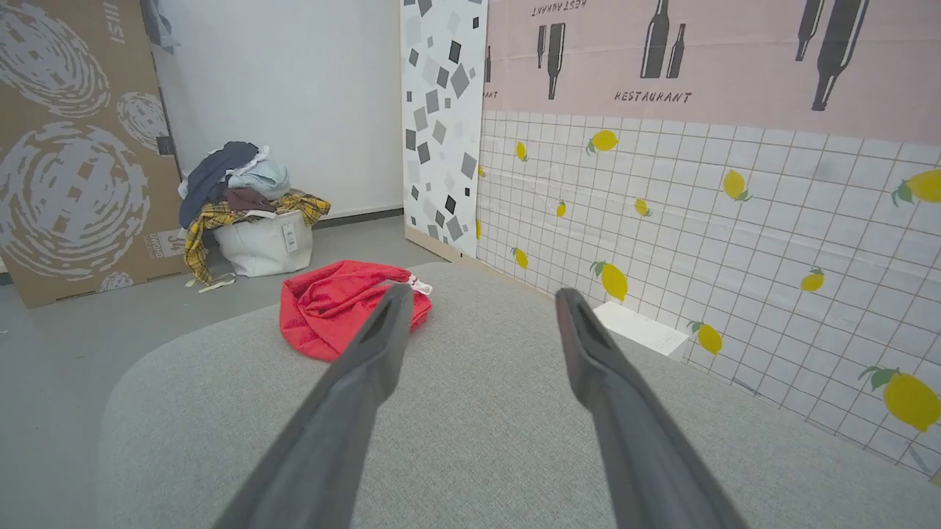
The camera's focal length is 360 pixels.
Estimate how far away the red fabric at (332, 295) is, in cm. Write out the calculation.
Physical size ≈ 12.8 cm
Edge pixels: (289, 343), (363, 262)
Size in the image = √((363 - 289)² + (343 - 262)²) = 110 px
Distance from the camera = focal length · physical size / size in the image = 360 · 12.8 / 110 = 41.9 cm
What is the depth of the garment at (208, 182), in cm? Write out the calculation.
Physical size ≈ 36.1 cm
Edge pixels: (179, 214), (246, 142)
Size in the image = √((246 - 179)² + (214 - 142)²) = 98 px
Distance from the camera = focal length · physical size / size in the image = 360 · 36.1 / 98 = 132.6 cm
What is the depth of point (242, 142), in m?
1.408
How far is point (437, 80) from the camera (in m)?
1.366
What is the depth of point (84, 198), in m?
1.186
